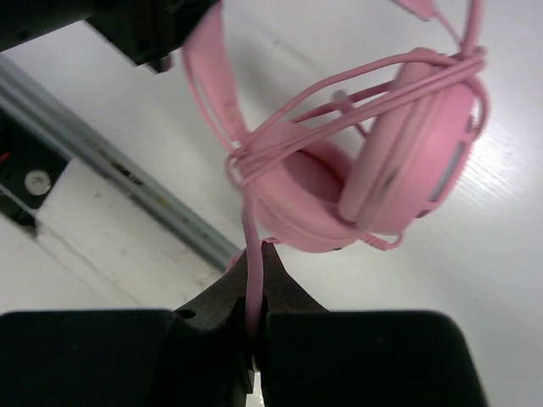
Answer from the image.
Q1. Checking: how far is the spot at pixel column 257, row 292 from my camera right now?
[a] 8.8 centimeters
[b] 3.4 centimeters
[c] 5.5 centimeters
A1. [a] 8.8 centimeters

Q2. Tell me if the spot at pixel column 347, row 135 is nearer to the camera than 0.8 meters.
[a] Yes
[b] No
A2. [a] Yes

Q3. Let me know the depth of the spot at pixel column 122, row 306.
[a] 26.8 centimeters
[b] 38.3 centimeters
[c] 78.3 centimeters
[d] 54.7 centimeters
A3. [b] 38.3 centimeters

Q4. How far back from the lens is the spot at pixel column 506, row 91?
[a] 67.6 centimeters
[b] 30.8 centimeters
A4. [b] 30.8 centimeters

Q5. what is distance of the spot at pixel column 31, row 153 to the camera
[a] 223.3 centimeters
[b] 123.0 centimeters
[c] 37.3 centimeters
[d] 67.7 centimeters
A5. [c] 37.3 centimeters

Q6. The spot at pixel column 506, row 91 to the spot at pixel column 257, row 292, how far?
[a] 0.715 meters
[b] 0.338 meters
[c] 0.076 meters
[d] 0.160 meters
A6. [b] 0.338 meters

